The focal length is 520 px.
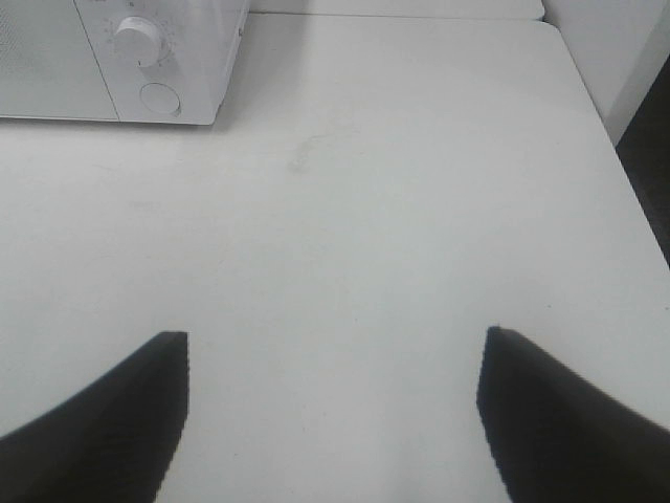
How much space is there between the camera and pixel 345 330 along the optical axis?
387mm

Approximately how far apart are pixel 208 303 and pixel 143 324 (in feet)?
0.158

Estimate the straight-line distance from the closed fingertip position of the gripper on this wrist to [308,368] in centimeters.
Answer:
25.6

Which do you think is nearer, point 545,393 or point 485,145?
point 545,393

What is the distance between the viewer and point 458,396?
1.169 ft

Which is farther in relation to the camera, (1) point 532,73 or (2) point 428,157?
(1) point 532,73

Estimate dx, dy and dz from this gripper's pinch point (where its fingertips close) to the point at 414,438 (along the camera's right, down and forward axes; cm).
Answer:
(5.0, 10.1, 21.8)

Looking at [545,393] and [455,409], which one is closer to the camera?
[545,393]

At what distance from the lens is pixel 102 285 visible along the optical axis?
408mm

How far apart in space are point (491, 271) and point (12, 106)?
0.462m

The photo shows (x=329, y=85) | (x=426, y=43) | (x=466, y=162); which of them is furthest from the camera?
(x=426, y=43)

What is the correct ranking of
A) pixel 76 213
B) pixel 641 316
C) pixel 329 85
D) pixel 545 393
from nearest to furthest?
pixel 545 393 → pixel 641 316 → pixel 76 213 → pixel 329 85

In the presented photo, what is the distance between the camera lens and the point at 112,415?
8.2 cm

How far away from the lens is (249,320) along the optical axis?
15.41 inches

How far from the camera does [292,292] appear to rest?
407mm

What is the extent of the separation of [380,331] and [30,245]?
0.292m

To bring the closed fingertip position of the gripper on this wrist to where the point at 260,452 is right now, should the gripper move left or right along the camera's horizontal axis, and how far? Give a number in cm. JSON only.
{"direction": "left", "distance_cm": 4.8}

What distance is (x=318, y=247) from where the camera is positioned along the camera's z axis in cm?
43.6

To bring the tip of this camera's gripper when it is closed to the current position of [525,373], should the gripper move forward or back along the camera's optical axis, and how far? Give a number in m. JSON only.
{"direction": "back", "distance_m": 0.023}

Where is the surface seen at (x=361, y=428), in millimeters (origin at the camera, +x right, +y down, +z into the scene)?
(17, 127, 341)

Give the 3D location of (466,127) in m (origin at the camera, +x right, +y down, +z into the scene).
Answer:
(0.136, -0.108, 0.545)

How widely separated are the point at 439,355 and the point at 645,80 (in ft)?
1.158

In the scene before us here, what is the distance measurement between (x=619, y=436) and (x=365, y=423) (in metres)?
0.286

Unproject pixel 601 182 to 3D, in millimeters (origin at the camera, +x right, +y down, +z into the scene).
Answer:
(249, -46, 496)

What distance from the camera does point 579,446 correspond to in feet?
0.259

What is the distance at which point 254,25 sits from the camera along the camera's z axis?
2.151ft

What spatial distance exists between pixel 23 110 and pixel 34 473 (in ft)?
1.728
